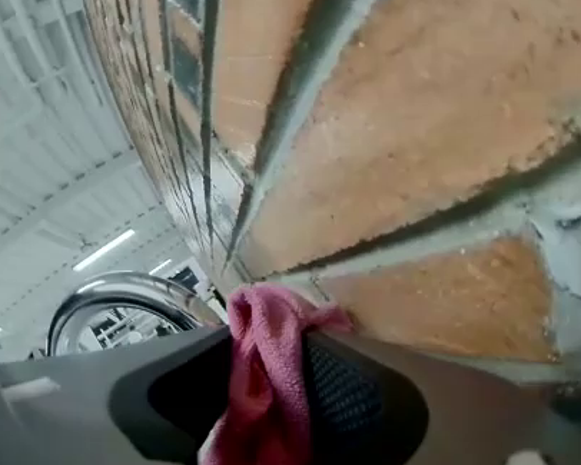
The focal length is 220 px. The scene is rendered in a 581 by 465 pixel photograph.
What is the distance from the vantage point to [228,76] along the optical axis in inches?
3.32

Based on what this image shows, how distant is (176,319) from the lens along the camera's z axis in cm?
11.8

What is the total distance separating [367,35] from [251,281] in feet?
1.124

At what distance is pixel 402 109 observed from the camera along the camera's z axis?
0.145ft

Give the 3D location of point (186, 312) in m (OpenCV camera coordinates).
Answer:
(-0.062, 0.050, 0.119)

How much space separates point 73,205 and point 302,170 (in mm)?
3467

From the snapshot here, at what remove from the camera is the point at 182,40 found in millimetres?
91

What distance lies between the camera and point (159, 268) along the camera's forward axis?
4640mm

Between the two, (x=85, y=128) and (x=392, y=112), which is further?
(x=85, y=128)

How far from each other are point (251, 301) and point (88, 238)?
13.859ft

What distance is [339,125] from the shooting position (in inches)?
2.38

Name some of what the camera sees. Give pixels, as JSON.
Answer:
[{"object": "cloth", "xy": [259, 409]}]

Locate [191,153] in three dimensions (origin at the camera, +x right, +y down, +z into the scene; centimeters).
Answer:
(-10.5, -8.4, 20.7)

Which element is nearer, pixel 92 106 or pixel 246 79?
pixel 246 79

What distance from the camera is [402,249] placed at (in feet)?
0.230

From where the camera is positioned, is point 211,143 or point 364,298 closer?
point 364,298

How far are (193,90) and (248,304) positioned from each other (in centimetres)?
13.6

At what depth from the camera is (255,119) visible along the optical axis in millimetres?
90
